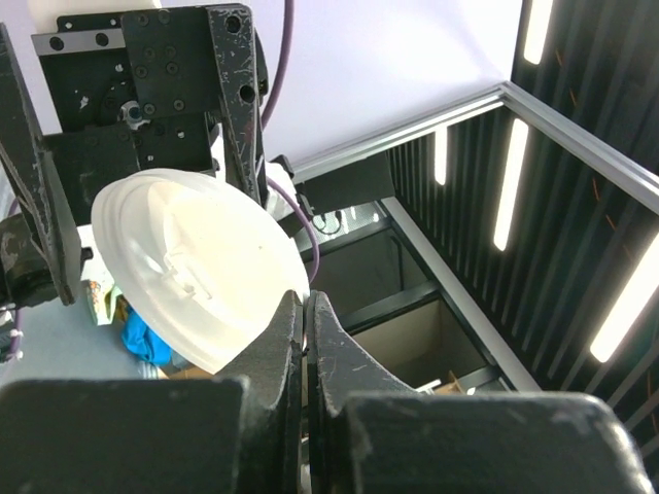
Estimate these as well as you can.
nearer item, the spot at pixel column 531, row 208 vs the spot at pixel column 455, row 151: the spot at pixel column 531, row 208
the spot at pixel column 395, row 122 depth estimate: 3.0 ft
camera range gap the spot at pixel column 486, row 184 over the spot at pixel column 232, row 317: 11.0 ft
